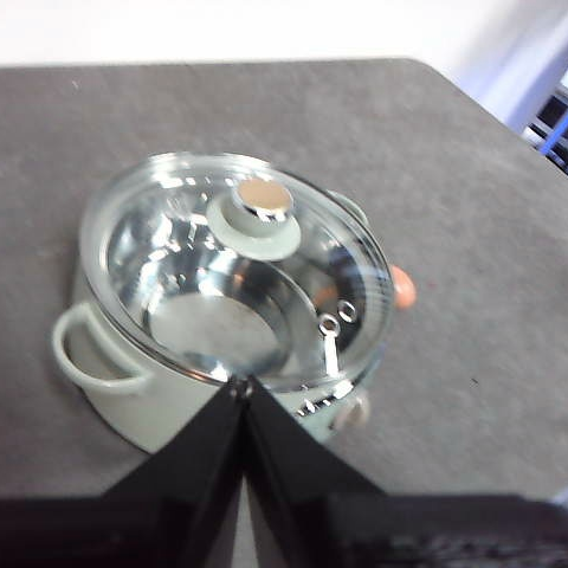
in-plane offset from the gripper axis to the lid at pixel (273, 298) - 3.1 cm to the right, then 12.3 cm down.
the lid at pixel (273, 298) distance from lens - 51.9 cm.
